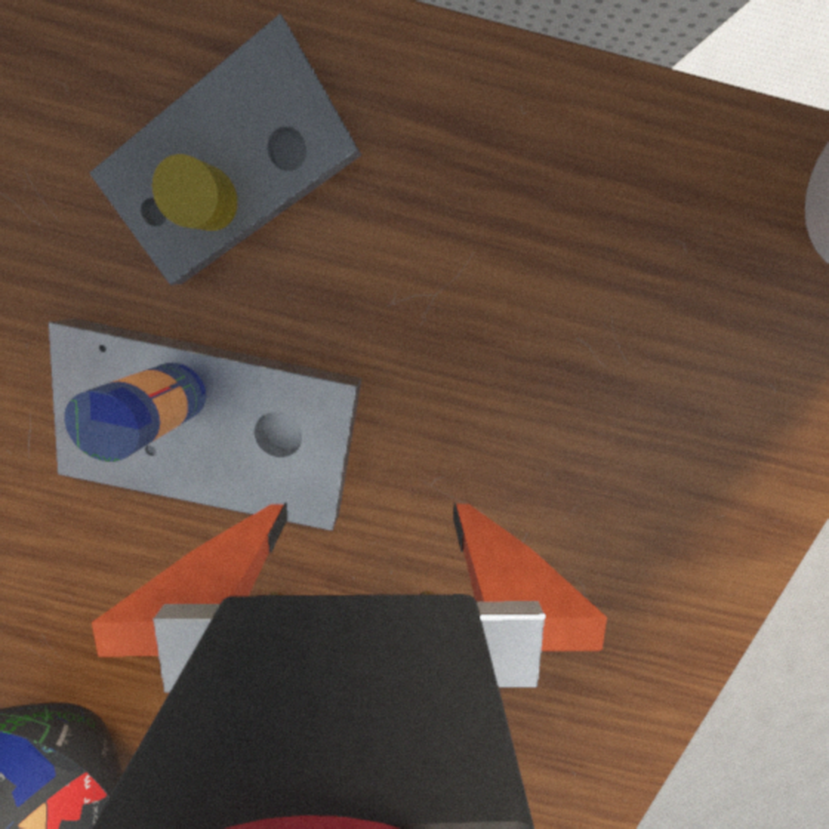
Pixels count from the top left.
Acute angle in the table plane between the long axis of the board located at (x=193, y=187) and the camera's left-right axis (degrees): 31
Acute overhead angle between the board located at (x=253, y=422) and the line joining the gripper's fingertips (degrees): 10
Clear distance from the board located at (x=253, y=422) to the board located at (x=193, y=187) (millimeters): 33
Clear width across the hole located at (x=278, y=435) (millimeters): 29
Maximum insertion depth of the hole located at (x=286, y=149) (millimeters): 9
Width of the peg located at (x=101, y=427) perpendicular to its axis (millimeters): 34
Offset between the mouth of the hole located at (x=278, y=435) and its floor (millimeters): 14
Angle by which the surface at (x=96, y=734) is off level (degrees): 46
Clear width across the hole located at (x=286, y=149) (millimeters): 20
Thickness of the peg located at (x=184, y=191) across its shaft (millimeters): 32
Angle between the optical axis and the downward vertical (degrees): 18
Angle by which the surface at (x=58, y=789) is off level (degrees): 43
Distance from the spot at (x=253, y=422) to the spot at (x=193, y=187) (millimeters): 124
